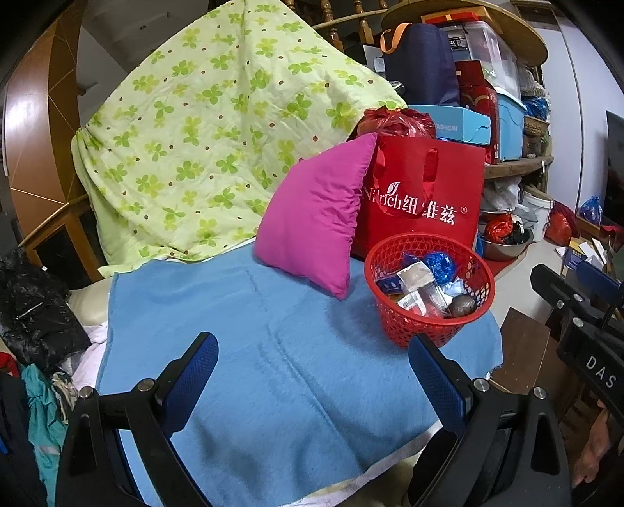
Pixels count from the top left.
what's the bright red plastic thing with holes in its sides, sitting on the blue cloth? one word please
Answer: basket
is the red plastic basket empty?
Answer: no, the red basket has several things in it.
In this picture, how far from the camera is pixel 333,151?
Answer: 55.8 cm.
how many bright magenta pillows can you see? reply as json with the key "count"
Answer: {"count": 1}
Compared with the red paper bag at 424,195, is the green clover quilt at 218,136 closer to the camera?
Answer: No.
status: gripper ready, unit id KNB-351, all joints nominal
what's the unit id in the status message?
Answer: the unit id is KNB-351.
